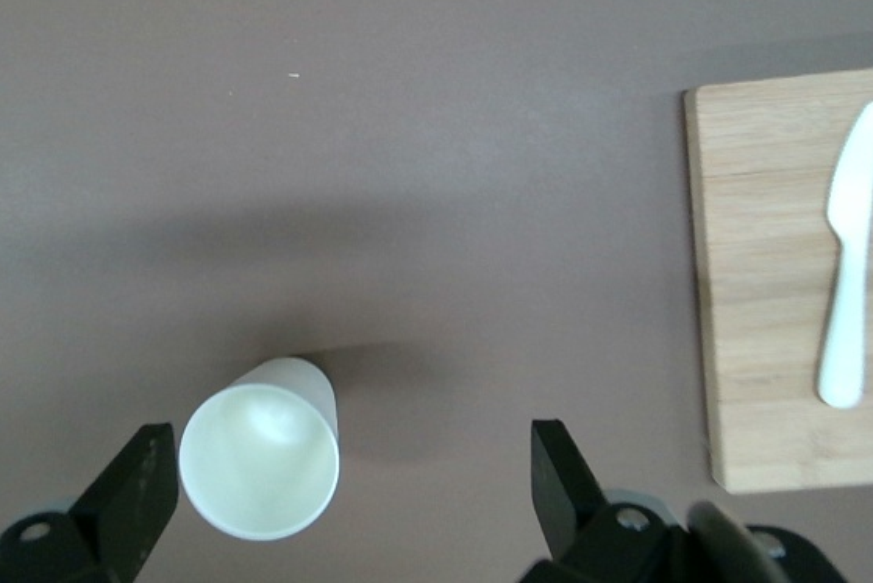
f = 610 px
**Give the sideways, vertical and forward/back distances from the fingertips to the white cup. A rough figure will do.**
Should be 60 millimeters to the left, 96 millimeters down and 153 millimeters forward.

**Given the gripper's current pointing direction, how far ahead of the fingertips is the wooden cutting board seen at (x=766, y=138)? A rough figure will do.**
The wooden cutting board is 184 millimeters ahead.

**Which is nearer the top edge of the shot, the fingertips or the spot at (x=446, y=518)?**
The fingertips are closer to the top edge than the spot at (x=446, y=518).

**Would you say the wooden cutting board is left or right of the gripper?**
Right!

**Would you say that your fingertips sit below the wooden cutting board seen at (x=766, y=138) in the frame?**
Yes.

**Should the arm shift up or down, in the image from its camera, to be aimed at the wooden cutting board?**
Up, in the camera frame.

